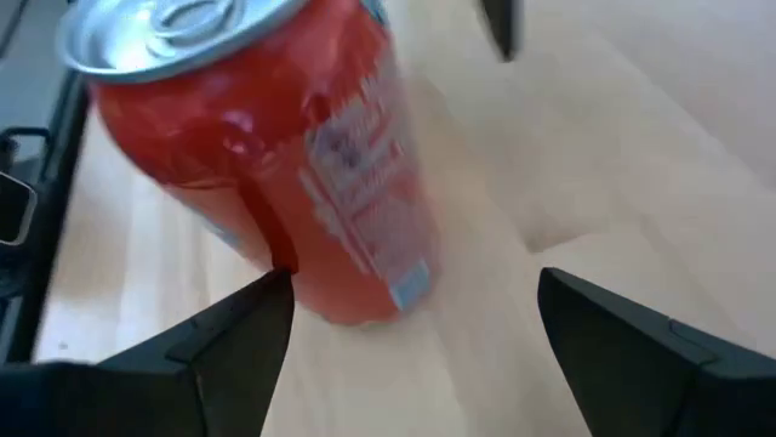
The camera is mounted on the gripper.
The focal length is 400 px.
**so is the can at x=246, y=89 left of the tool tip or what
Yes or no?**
Yes.

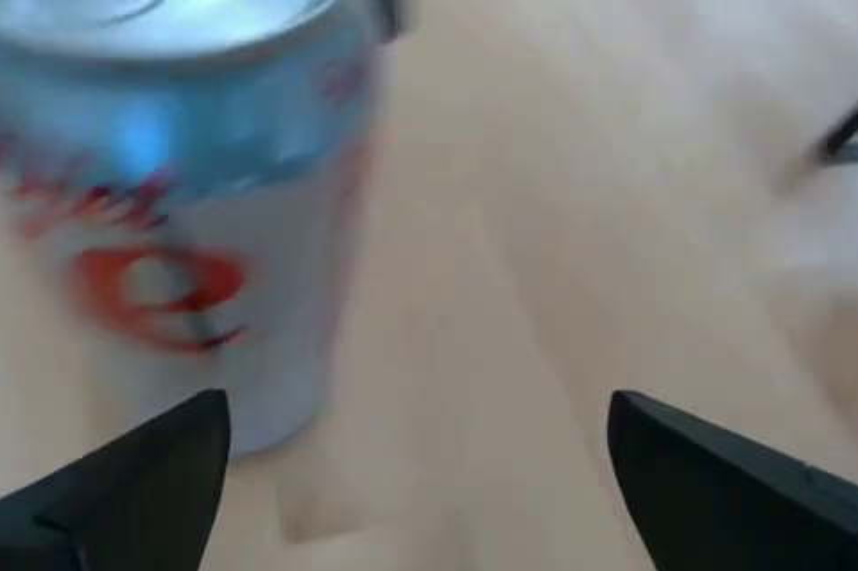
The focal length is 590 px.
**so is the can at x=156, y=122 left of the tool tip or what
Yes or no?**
Yes.

